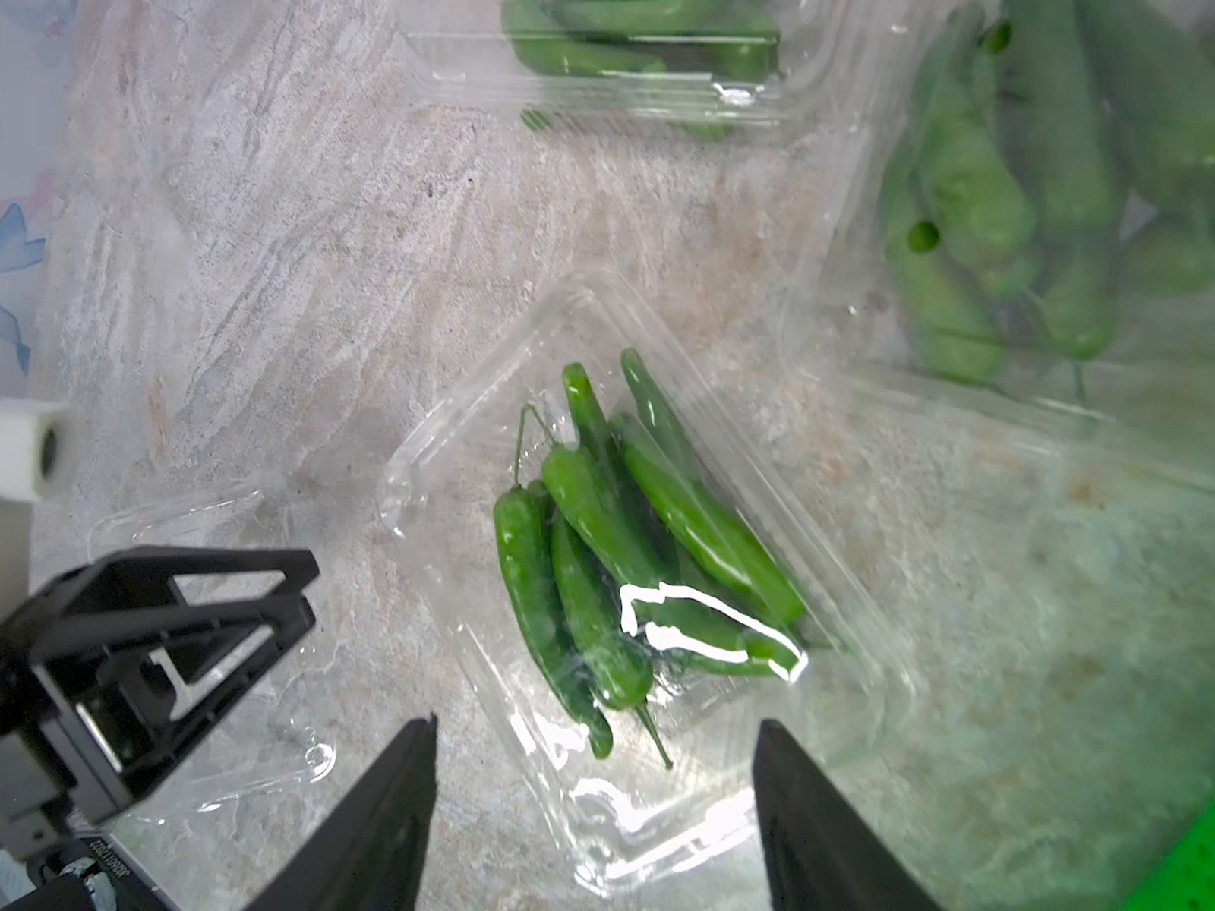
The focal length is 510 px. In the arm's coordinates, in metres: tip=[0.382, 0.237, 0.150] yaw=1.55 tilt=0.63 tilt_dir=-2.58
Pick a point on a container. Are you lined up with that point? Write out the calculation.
Container: at (642, 821)
Where the gripper would land if it went straight down: (712, 617)
Gap right in the picture: about -0.038 m
Gap up in the picture: about -0.098 m
Picture right, in the arm's axes = (cos(yaw), sin(yaw)) = (cos(1.55), sin(1.55)) = (0.021, 1.000)
Picture up, in the arm's axes = (-sin(yaw), cos(yaw)) = (-1.000, 0.021)
Move = gap right * picture right + gap up * picture up = -0.038 * (0.021, 1.000) + (-0.098) * (-1.000, 0.021) = (0.097, -0.040) m
Target = tip + move = (0.382, 0.237) + (0.097, -0.040) = (0.479, 0.197) m
Length of the move = sqrt(0.097^2 + (-0.040)^2) = 0.105 m
Lined up (within 0.02 m)? 0.105 >= 0.02, so no
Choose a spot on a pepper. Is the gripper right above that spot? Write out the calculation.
Pepper: at (622, 675)
Where the gripper would land if it went straight down: (712, 617)
Gap right in the picture: about -0.034 m
Gap up in the picture: about -0.024 m
Picture right, in the arm's axes = (cos(yaw), sin(yaw)) = (cos(1.55), sin(1.55)) = (0.021, 1.000)
Picture up, in the arm's axes = (-sin(yaw), cos(yaw)) = (-1.000, 0.021)
Move = gap right * picture right + gap up * picture up = -0.034 * (0.021, 1.000) + (-0.024) * (-1.000, 0.021) = (0.023, -0.035) m
Target = tip + move = (0.382, 0.237) + (0.023, -0.035) = (0.405, 0.202) m
Length of the move = sqrt(0.023^2 + (-0.035)^2) = 0.042 m
Lined up (within 0.02 m)? 0.042 >= 0.02, so no
